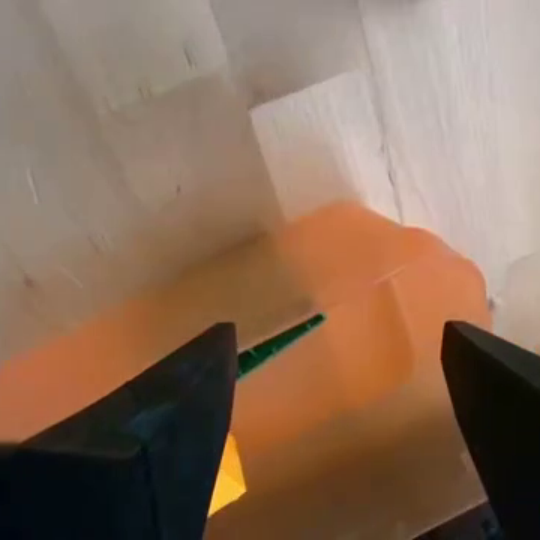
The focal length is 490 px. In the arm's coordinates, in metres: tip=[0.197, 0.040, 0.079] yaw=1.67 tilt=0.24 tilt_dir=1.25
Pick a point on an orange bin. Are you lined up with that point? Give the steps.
Orange bin: pixel (356, 471)
Where the gripper would land: (310, 285)
Error right in the picture ≈ 0.037 m
Error up in the picture ≈ -0.138 m
Picture right, in the arm's axes = (cos(yaw), sin(yaw)) = (cos(1.67), sin(1.67)) = (-0.099, 0.995)
Picture up, in the arm's axes = (-sin(yaw), cos(yaw)) = (-0.995, -0.099)
Move = error right × picture right + error up × picture up = 0.037 × (-0.099, 0.995) + (-0.138) × (-0.995, -0.099) = (0.134, 0.050) m
Goal = tip + move = (0.197, 0.040) + (0.134, 0.050) = (0.331, 0.090) m
Distance to move = √(0.134² + 0.050²) = 0.143 m
Lined up (within 0.02 m)? 0.143 ≥ 0.02, so no
